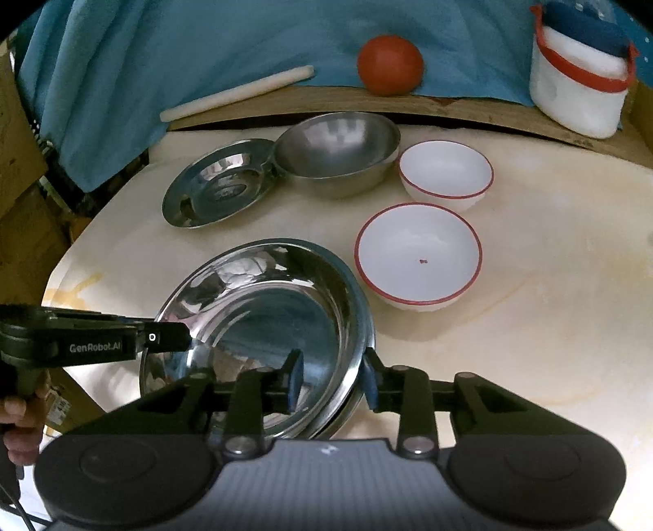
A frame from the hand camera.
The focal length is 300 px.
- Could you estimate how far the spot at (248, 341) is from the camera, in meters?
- around 0.190 m
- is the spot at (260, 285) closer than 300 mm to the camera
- yes
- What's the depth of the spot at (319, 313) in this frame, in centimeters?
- around 18.2 cm
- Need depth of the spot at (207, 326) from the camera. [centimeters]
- around 19.6 cm
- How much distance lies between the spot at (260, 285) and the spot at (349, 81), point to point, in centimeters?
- around 27.2 cm
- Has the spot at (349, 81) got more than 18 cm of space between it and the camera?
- yes
